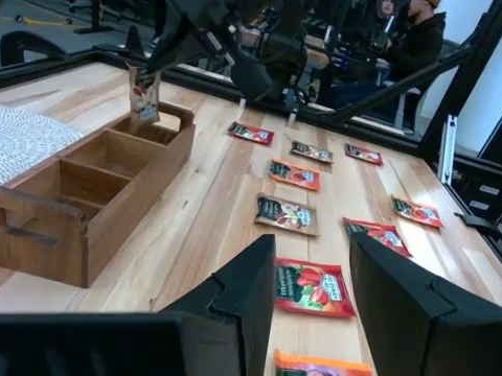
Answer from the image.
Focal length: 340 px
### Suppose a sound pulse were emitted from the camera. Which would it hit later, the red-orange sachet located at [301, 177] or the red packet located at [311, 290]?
The red-orange sachet

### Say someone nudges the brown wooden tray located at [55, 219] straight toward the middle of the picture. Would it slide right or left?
Right

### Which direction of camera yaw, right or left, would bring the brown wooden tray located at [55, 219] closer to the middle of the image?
Left

